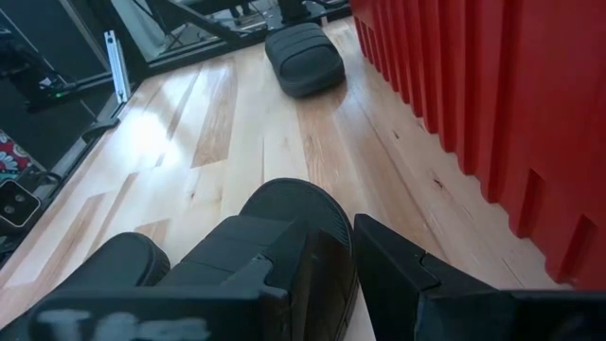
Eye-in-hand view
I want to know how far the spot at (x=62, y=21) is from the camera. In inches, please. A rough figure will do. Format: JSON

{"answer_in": 105}

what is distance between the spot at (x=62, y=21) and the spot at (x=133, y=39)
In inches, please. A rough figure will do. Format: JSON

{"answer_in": 114}

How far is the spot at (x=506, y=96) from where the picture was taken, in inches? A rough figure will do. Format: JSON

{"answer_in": 6}

